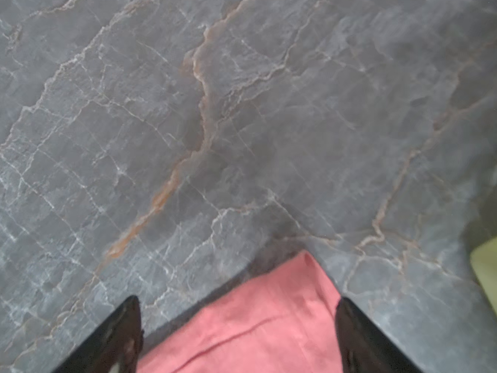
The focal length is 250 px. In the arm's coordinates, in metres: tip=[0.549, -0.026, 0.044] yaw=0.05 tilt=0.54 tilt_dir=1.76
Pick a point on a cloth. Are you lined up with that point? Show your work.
Cloth: at (258, 339)
Going straight down, the gripper lands at: (242, 278)
Error right in the picture ~ 0.009 m
Error up in the picture ~ -0.027 m
Picture right, in the arm's axes = (cos(yaw), sin(yaw)) = (cos(0.05), sin(0.05)) = (0.999, 0.050)
Picture up, in the arm's axes = (-sin(yaw), cos(yaw)) = (-0.050, 0.999)
Move = error right * picture right + error up * picture up = 0.009 * (0.999, 0.050) + (-0.027) * (-0.050, 0.999) = (0.010, -0.027) m
New position = tip + move = (0.549, -0.026) + (0.010, -0.027) = (0.559, -0.053) m
Length of the move = sqrt(0.010**2 + (-0.027)**2) = 0.029 m
Lined up (within 0.02 m)? 0.029 >= 0.02, so no
